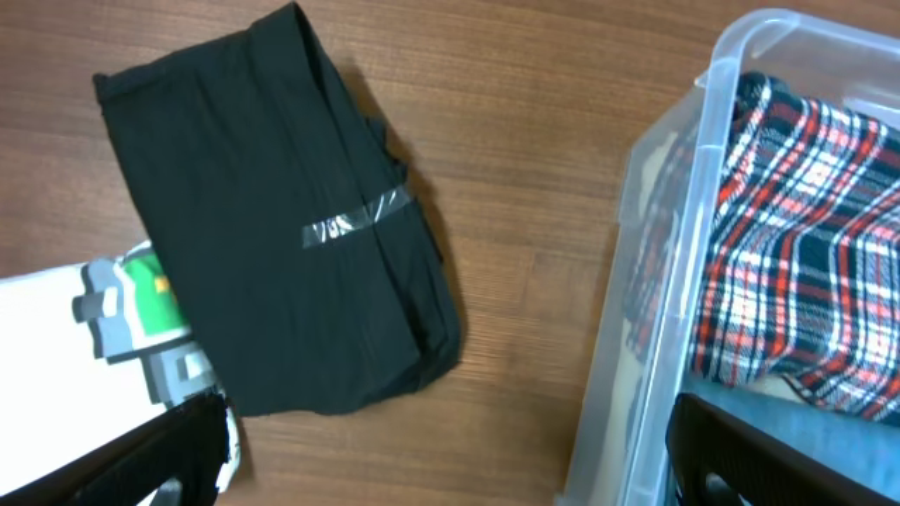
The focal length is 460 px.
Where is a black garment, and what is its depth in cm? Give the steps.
Pixel: (280, 225)
Edge pixels: (210, 42), (363, 406)
Span in pixels = sqrt((363 - 210)**2 + (406 - 42)**2) = 395 px
Real span ~ 24.7 cm
Depth = focal length * real span / span in pixels = 460 * 24.7 / 395 = 28.8 cm
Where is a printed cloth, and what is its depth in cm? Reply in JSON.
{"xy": [127, 302], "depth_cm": 29.1}
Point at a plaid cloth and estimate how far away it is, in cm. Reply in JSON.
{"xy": [802, 267], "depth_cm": 26.5}
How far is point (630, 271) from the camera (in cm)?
29.3
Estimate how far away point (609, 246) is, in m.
0.343
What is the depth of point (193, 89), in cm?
27.8
